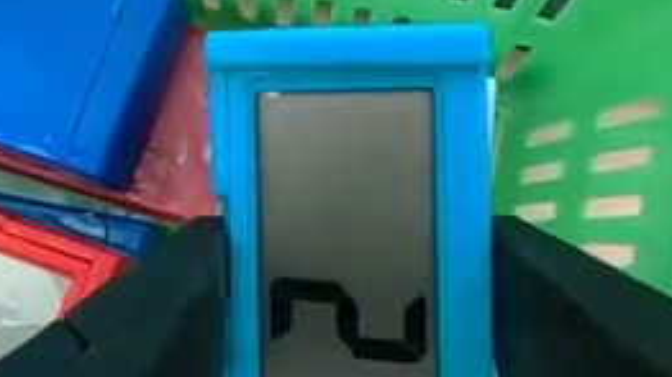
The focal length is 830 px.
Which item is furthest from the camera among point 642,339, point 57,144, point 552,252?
point 57,144

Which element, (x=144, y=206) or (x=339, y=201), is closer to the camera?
(x=339, y=201)

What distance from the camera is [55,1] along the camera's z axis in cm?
12.9

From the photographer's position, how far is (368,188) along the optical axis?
10.3 centimetres

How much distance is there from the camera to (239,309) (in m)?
0.102

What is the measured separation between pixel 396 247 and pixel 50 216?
0.060 meters

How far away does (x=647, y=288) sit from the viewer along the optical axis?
87mm

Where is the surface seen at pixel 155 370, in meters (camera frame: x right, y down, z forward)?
(-0.015, 0.015, 0.069)

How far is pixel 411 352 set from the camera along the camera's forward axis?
0.339 feet

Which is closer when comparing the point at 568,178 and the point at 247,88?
the point at 247,88

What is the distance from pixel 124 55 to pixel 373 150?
0.049 m

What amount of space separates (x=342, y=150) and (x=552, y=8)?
0.159ft

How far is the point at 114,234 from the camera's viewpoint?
13.1 cm

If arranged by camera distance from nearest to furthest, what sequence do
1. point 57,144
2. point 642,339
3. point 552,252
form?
point 642,339
point 552,252
point 57,144

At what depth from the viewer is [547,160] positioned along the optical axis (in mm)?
147

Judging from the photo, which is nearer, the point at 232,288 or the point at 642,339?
the point at 642,339

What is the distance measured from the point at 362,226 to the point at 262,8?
58 millimetres

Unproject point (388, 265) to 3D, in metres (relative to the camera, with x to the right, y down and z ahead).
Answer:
(0.006, 0.009, 0.103)

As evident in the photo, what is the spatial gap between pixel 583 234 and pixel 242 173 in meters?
0.057

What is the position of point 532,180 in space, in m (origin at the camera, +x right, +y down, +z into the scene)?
(0.034, -0.002, 0.151)

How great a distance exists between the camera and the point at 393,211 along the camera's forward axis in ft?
0.337

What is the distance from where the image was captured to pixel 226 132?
0.335 feet

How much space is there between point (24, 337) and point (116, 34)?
0.048m
